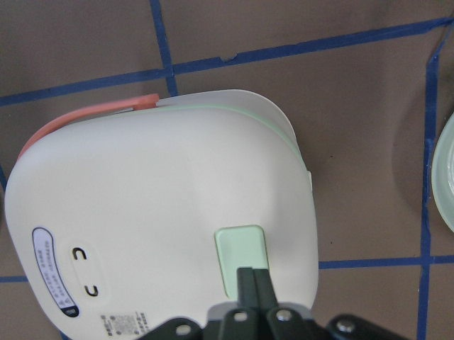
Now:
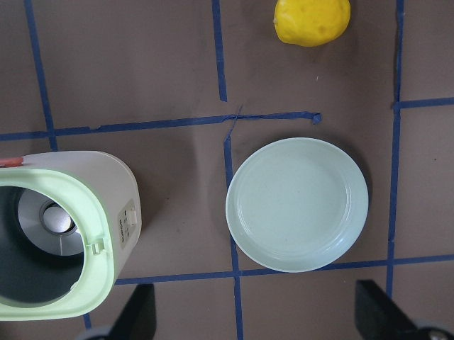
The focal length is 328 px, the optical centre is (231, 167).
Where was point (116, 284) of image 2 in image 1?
hidden
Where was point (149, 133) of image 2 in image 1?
[308, 59]
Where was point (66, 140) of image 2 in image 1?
[189, 80]
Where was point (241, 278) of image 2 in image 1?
[432, 266]
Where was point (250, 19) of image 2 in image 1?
out of view
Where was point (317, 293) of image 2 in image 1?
out of view
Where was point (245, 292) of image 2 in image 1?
[435, 285]
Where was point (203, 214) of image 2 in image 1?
[383, 178]
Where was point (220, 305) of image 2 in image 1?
[396, 301]
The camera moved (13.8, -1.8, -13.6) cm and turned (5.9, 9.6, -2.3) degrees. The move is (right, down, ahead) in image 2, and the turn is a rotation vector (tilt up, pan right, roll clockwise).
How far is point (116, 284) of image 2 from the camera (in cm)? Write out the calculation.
In image 1: hidden, so can't triangulate
Depth ≈ 51.4 cm
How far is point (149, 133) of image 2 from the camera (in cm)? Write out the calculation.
In image 1: (308, 59)
Lens distortion: small
Corrected for the turn = (308, 59) rotated by (-5.9, -9.6, 2.3) degrees = (254, 99)
Shift in x = 254 − 149 = 105 px
Pixels from centre = 254 − 231 = 23 px
Depth = (focal length × move right − pixels from centre × move ahead) / shift = (328 × 13.8 − 23 × (-13.6)) / 105 = (4526.4 − (-312.8)) / 105 = 4839.2 / 105 = 46.1 cm
